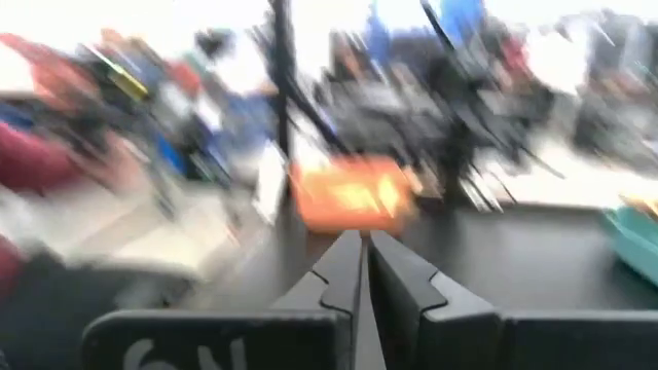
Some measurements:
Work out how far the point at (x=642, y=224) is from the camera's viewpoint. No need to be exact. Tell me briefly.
Roughly 19 inches from the viewpoint.
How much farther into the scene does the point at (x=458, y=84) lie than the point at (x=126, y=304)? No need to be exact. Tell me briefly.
The point at (x=458, y=84) is 2 inches farther back.
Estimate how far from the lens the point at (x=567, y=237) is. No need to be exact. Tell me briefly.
I'd say 22 inches.
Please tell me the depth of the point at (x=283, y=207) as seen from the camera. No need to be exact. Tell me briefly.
About 25 inches from the camera.
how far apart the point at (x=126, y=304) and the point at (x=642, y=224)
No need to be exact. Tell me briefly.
Around 28 inches, point to point.
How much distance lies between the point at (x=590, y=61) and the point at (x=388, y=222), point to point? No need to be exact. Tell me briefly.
Roughly 127 inches.
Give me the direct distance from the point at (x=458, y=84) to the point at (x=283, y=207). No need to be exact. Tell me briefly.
Around 14 inches, point to point.
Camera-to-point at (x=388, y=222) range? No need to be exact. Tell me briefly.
Looks like 22 inches.
